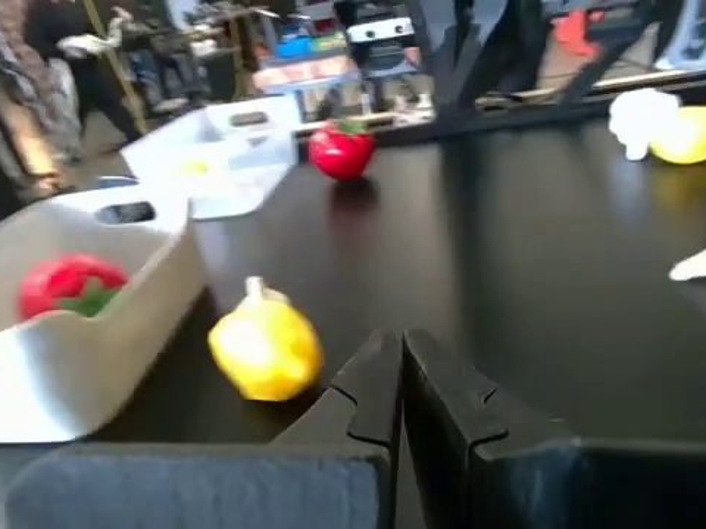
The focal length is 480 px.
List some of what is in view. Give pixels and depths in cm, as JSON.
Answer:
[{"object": "greyish-white basket", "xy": [47, 331], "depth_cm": 23.4}, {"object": "lemon", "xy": [265, 348], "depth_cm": 24.6}]

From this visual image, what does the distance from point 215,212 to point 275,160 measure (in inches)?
3.96

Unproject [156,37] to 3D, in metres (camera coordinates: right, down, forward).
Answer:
(-1.773, -2.052, 4.322)

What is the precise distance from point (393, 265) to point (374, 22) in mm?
169

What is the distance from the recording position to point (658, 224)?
1.149ft

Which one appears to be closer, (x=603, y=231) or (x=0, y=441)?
(x=0, y=441)

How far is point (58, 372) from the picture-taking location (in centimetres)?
24.5

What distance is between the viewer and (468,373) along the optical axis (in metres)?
0.079

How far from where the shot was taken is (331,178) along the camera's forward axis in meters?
0.557

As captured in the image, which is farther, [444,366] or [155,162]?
[155,162]

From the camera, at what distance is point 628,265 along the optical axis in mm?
314

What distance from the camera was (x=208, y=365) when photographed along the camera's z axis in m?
0.303

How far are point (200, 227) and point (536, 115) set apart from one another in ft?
1.421

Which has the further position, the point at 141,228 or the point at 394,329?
the point at 141,228

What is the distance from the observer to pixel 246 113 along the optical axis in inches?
24.99

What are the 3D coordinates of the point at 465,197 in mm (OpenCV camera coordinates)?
(106, -63, 449)

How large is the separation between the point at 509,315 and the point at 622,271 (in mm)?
86

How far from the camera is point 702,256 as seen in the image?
28.6 centimetres
